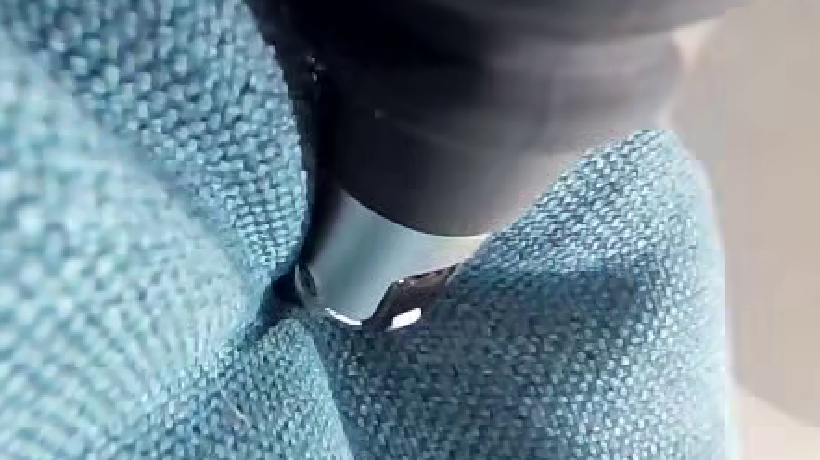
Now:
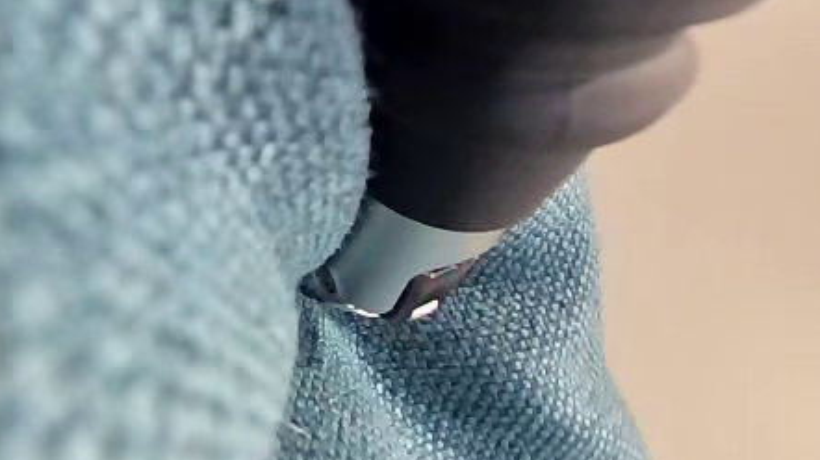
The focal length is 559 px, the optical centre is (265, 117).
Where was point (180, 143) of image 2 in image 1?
out of view
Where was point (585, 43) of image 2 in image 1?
on the gripper
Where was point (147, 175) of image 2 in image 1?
out of view
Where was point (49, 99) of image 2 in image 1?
out of view
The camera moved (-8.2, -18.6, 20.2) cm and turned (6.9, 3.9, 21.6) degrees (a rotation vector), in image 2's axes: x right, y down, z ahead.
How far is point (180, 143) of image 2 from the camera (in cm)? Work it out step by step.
In image 1: out of view, so can't triangulate
Depth by eye: about 6.5 cm
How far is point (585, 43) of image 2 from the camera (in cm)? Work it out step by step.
In image 1: it moves with the camera, so can't triangulate
Depth by eye: about 7.4 cm
